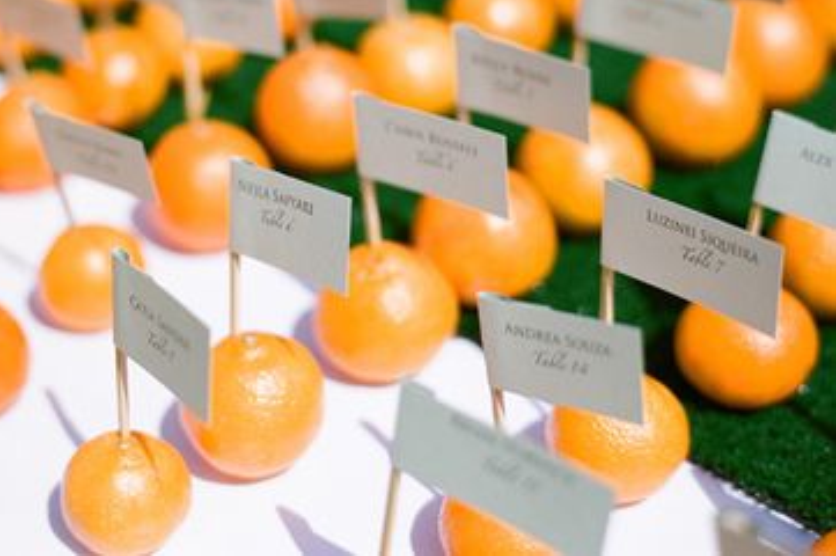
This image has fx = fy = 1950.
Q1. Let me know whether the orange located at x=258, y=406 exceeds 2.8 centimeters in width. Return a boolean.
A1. true

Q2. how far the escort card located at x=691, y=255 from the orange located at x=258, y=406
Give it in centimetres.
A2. From the escort card located at x=691, y=255 to the orange located at x=258, y=406 it is 19.4 centimeters.

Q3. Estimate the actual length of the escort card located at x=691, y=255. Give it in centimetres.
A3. Measured end to end, the escort card located at x=691, y=255 is approximately 8.1 centimeters.

